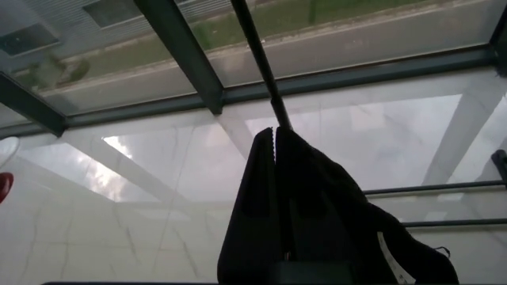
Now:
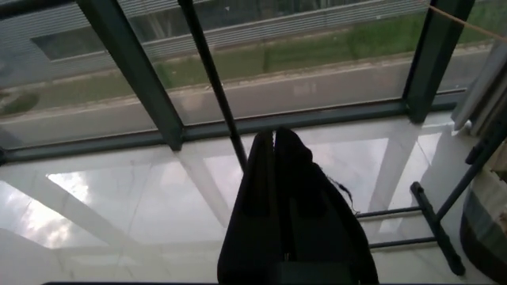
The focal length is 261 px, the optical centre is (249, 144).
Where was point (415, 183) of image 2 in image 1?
[499, 151]
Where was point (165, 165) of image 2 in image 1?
[207, 128]
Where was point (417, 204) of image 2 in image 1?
[499, 178]
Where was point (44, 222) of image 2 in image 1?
[107, 178]
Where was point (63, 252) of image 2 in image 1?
[121, 208]
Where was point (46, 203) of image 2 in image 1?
[104, 164]
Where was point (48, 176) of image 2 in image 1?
[104, 138]
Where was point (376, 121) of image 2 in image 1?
[448, 75]
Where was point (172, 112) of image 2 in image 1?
[211, 73]
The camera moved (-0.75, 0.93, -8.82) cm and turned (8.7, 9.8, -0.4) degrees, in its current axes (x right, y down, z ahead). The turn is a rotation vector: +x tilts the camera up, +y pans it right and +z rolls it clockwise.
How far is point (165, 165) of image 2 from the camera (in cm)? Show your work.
Match in image 1: (207, 128)
Lens distortion: small
Without the rotation = (207, 128) rotated by (-8.7, -9.8, 0.4) degrees = (159, 168)
Shift in x = 159 − 165 = -6 px, too small to triangulate
Depth by eye ≈ 166.5 cm
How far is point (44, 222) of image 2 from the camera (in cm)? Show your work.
Match in image 1: (107, 178)
Lens distortion: small
Without the rotation = (107, 178) rotated by (-8.7, -9.8, 0.4) degrees = (35, 225)
Shift in x = 35 − 44 = -9 px, too small to triangulate
Depth by eye ≈ 155.2 cm
